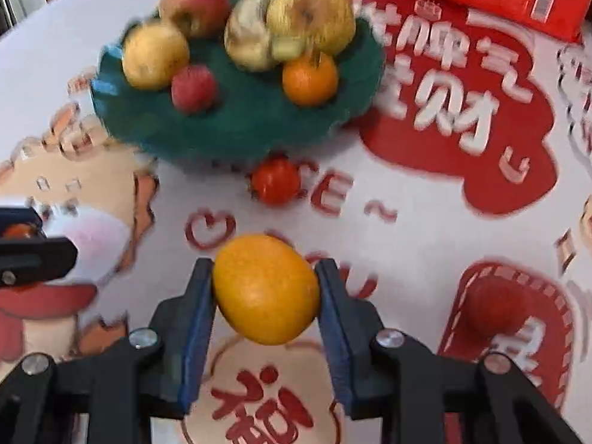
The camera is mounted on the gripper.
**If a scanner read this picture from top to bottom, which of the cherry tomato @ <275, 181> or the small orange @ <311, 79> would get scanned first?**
the small orange

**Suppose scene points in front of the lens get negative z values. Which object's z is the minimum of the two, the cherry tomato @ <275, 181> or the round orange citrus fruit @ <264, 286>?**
the cherry tomato

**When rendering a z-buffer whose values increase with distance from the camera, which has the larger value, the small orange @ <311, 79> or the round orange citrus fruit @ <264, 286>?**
the small orange

